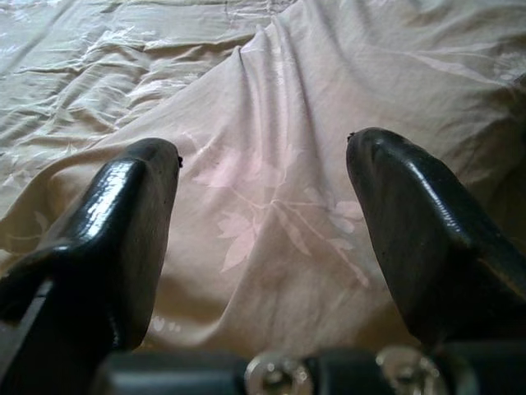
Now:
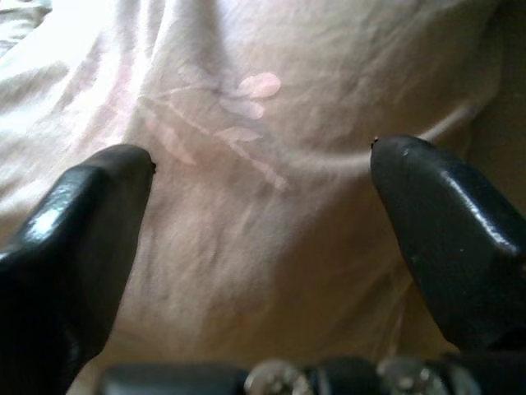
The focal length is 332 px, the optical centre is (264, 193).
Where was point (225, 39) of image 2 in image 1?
[324, 165]
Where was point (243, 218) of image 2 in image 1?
[339, 299]
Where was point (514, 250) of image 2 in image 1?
on the gripper
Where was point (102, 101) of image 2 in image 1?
[225, 183]
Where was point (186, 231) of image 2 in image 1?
[300, 299]
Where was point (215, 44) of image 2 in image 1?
[320, 170]
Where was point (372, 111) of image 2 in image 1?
hidden
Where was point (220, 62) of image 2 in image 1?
[324, 185]
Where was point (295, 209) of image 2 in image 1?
[371, 300]
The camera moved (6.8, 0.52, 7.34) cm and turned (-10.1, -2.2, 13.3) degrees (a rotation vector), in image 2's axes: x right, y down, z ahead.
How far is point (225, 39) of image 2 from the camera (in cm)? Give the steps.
Match in image 1: (324, 165)
Lens distortion: small
With the camera's turn undone = (324, 165) rotated by (10.1, 2.2, -13.3) degrees = (324, 89)
Parallax in x = 324 − 225 = 99 px
Pixels from centre = 324 − 264 = 60 px
Depth = (focal length × move right − pixels from centre × move ahead) ÷ parallax = (332 × 6.8 − 60 × 7.34) ÷ 99 = (2257.6 − 440.4) ÷ 99 = 1817.2 ÷ 99 = 18.4 cm
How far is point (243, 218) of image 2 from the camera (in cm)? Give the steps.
Match in image 1: (339, 299)
Lens distortion: small
With the camera's turn undone = (339, 299) rotated by (10.1, 2.2, -13.3) degrees = (365, 218)
Parallax in x = 365 − 243 = 122 px
Pixels from centre = 365 − 264 = 101 px
Depth = (focal length × move right − pixels from centre × move ahead) ÷ parallax = (332 × 6.8 − 101 × 7.34) ÷ 122 = (2257.6 − 741.34) ÷ 122 = 1516.26 ÷ 122 = 12.4 cm
